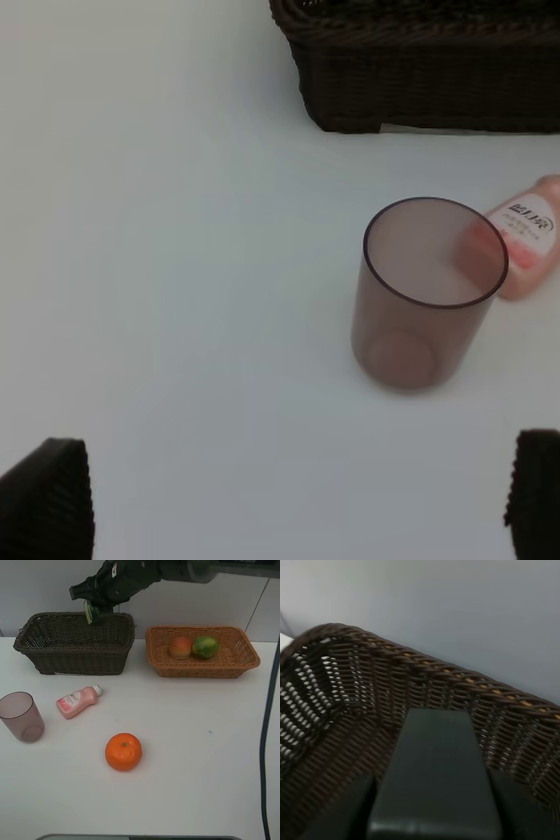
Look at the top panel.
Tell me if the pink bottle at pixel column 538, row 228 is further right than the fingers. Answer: Yes.
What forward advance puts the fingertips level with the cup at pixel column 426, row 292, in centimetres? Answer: 24.9 cm.
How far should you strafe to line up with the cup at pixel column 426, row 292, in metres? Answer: Right: 0.076 m.
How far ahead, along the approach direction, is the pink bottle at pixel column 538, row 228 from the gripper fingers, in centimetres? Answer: 30.0 cm.
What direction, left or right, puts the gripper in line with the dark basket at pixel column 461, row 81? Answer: Right.
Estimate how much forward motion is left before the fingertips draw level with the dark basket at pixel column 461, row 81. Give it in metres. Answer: 0.391 m.
